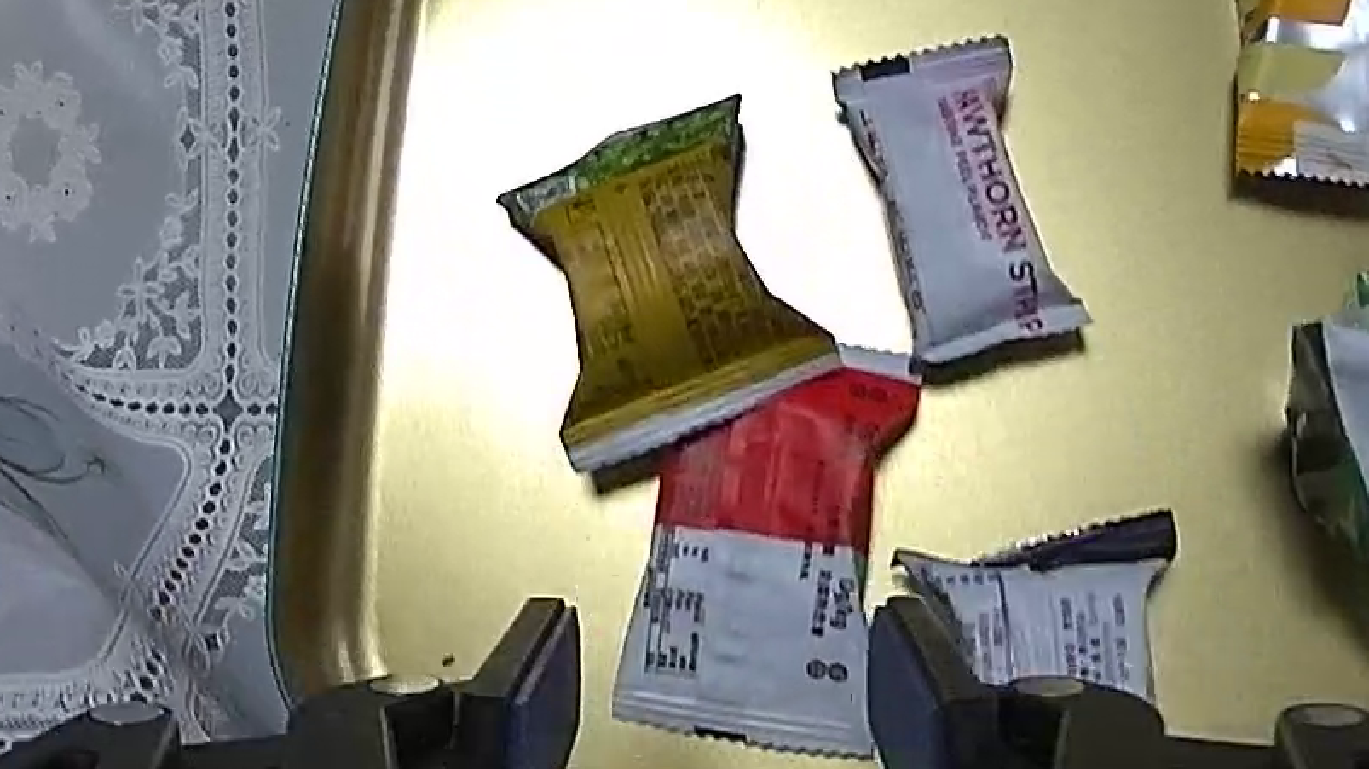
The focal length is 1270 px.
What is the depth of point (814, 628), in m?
0.224
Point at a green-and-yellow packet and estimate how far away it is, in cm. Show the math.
Position in the image: (664, 280)
Endpoints: (597, 147), (715, 425)
Apparent size = √((715 - 597)² + (425 - 147)²) = 302 px
Actual size ≈ 5.8 cm
Depth = focal length · actual size / apparent size = 1270 · 5.8 / 302 = 24.4 cm
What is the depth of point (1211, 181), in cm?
25.2
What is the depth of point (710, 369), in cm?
23.1
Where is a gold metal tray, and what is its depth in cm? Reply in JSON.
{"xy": [372, 40], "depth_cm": 26.0}
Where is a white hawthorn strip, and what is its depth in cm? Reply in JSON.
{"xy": [964, 220], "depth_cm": 23.8}
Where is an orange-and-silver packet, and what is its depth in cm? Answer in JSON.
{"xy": [1337, 58], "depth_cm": 24.0}
